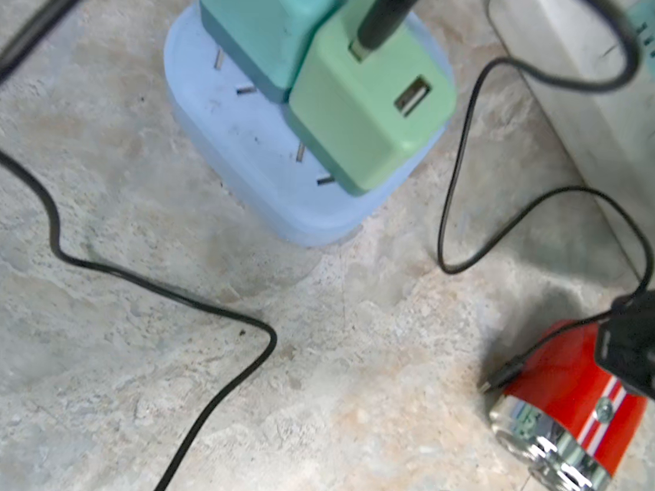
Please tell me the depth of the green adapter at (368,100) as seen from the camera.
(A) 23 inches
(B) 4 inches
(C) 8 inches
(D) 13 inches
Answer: B
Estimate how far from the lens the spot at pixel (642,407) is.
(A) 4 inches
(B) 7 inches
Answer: B
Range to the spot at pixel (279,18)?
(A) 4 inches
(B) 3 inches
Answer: A
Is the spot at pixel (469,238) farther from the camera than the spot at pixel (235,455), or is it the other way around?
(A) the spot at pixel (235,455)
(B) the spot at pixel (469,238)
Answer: B
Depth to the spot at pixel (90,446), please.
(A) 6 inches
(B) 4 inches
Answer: A
